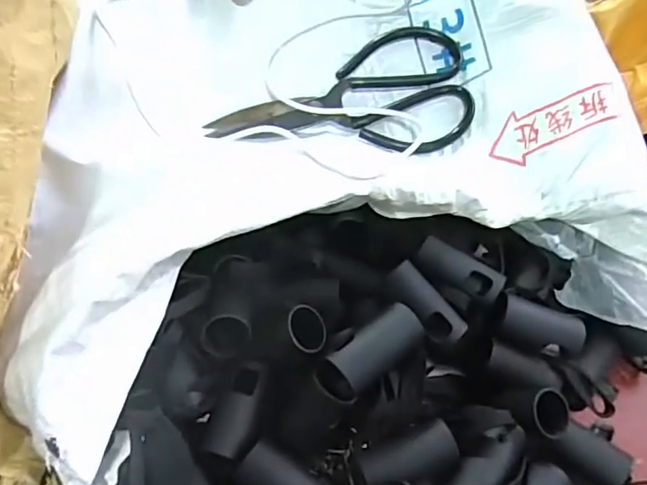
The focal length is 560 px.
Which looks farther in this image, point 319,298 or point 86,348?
point 319,298

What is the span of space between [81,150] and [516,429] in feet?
1.096

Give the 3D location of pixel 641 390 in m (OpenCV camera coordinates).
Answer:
(0.247, 0.115, 0.434)

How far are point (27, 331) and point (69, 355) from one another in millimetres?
42

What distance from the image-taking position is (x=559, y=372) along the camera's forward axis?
1.280 feet

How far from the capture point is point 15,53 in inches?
9.58

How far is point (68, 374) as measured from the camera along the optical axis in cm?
30.1

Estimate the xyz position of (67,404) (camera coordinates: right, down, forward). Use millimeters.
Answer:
(-138, 88, 301)

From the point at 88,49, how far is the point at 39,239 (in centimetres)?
13.0

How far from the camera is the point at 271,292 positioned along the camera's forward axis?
1.250 ft

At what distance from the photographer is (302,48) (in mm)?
432

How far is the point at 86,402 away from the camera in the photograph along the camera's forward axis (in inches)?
12.03

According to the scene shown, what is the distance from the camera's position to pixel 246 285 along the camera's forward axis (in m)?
0.381

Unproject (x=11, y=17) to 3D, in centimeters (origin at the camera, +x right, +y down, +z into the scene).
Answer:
(-13.6, -9.8, 24.2)

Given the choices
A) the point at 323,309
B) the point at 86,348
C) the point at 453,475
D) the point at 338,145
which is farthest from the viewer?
the point at 338,145

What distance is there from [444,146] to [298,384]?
0.692 feet

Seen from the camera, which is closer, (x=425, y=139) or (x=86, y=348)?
(x=86, y=348)

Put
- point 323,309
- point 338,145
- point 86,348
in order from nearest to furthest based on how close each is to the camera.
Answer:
point 86,348, point 323,309, point 338,145

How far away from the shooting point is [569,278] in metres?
0.430

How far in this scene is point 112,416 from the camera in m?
0.312

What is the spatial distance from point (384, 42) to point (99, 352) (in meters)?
0.311

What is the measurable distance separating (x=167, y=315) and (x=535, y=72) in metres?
0.320

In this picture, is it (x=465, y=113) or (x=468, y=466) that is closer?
(x=468, y=466)
